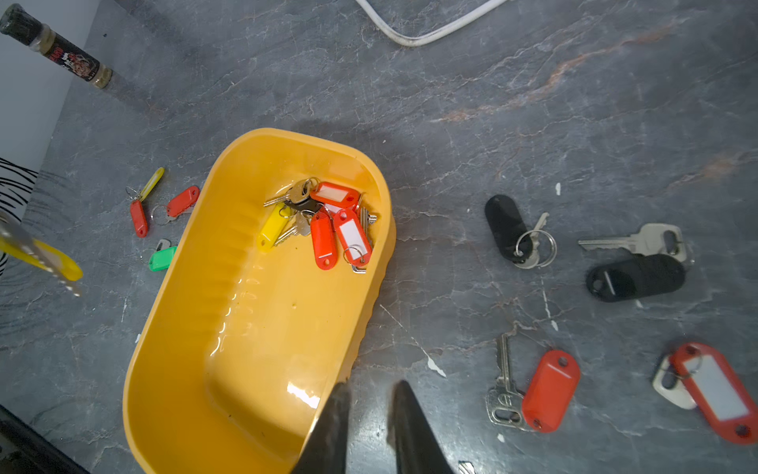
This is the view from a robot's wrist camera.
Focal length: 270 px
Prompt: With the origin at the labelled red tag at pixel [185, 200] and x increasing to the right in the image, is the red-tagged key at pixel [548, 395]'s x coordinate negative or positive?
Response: Positive

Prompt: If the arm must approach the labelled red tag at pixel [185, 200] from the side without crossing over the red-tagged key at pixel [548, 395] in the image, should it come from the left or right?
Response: Left

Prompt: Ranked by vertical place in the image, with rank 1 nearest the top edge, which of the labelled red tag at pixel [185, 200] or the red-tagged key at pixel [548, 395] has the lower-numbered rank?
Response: The labelled red tag

